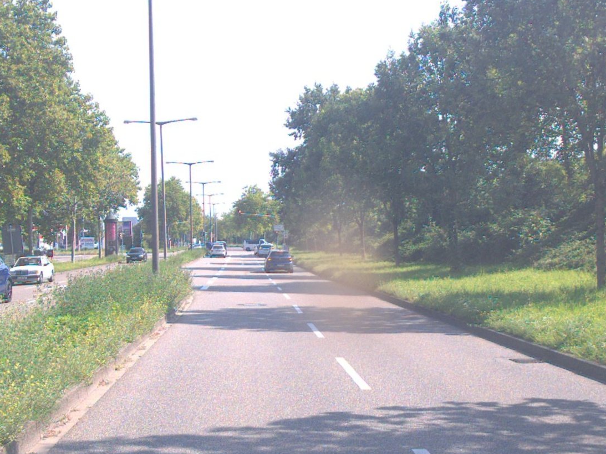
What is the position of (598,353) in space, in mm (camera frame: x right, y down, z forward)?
(3832, 1576, 11911)

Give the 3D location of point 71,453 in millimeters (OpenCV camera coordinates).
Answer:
(-1737, 1623, 6591)

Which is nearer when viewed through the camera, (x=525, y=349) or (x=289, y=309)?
(x=525, y=349)

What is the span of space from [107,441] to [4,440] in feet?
3.62

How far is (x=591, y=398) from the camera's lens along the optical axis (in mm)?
9537

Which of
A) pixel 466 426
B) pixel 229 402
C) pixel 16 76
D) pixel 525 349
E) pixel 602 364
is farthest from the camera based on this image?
pixel 16 76

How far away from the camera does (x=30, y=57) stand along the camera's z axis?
44.1 m

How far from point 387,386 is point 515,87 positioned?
12.8 m

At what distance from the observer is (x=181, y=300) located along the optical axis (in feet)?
71.9

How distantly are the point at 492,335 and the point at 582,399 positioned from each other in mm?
6744

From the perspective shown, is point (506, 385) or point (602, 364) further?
point (602, 364)

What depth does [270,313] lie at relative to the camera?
21263 mm

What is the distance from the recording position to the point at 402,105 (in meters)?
37.7

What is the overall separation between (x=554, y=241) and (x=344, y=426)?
99.7 feet

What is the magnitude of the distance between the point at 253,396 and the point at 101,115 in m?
54.4

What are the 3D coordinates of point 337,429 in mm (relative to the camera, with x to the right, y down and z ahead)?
(291, 1652, 7654)

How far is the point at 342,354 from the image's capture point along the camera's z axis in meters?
13.1

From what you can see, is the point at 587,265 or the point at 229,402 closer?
the point at 229,402

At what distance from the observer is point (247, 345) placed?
1421 cm

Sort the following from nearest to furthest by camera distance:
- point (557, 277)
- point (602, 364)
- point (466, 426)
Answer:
point (466, 426) < point (602, 364) < point (557, 277)

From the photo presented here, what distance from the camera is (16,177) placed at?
5234cm

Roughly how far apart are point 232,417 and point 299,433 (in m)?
0.87

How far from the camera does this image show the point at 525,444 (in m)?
7.23
